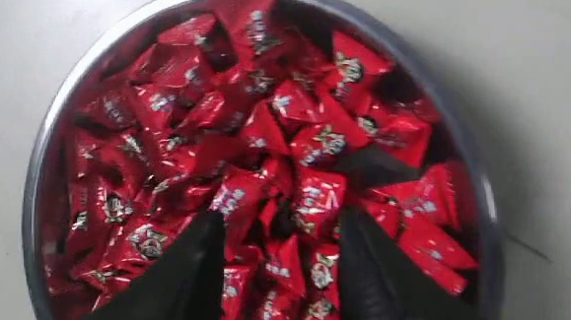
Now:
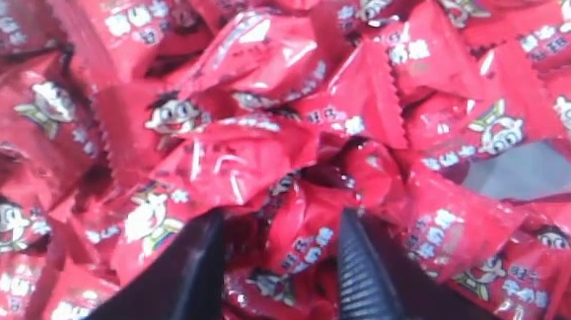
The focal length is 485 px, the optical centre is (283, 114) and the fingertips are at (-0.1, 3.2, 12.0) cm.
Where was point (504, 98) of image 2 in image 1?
[330, 122]
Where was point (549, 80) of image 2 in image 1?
[350, 109]
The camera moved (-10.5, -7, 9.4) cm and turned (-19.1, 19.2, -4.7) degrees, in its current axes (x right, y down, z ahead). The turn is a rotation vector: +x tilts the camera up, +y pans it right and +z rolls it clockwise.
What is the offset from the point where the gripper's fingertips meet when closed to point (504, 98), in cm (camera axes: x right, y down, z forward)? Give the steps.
Same point in image 1: (330, 122)
Lens distortion: small
Without the rotation = (330, 122) rotated by (19.1, -19.2, 4.7) degrees = (168, -51)
Shift in x = 168 − 504 = -336 px
Pixels from centre = 168 − 283 = -115 px
Depth = (focal length × move right − pixels from centre × move ahead) ÷ shift = (485 × (-10.5) − (-115) × 9.4) ÷ (-336) = (-5092.5 − (-1081)) ÷ (-336) = -4011.5 ÷ (-336) = 11.9 cm
Right of the camera = (x − centre x) × depth ÷ focal length = (504 − 283) × 11.9 ÷ 485 = 5.4 cm
Down from the camera = (y − centre y) × depth ÷ focal length = (98 − 114) × 11.9 ÷ 485 = -0.4 cm
Offset = (right, down, depth) − fingertips = (5.4, -0.4, 11.9) − (-0.1, 3.2, 12.0) = (5.5, -3.6, -0.1) cm
If I closed now, would that point be between the fingertips? no
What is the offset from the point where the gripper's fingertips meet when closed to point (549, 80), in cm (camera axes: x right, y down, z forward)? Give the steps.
Same point in image 1: (350, 109)
Lens distortion: small
Without the rotation = (350, 109) rotated by (19.1, -19.2, 4.7) degrees = (191, -63)
Shift in x = 191 − 549 = -358 px
Pixels from centre = 191 − 283 = -92 px
Depth = (focal length × move right − pixels from centre × move ahead) ÷ shift = (485 × (-10.5) − (-92) × 9.4) ÷ (-358) = (-5092.5 − (-864.8)) ÷ (-358) = -4227.7 ÷ (-358) = 11.8 cm
Right of the camera = (x − centre x) × depth ÷ focal length = (549 − 283) × 11.8 ÷ 485 = 6.5 cm
Down from the camera = (y − centre y) × depth ÷ focal length = (80 − 114) × 11.8 ÷ 485 = -0.8 cm
Offset = (right, down, depth) − fingertips = (6.5, -0.8, 11.8) − (-0.1, 3.2, 12.0) = (6.6, -4.0, -0.2) cm
If I closed now, would that point be between the fingertips? no
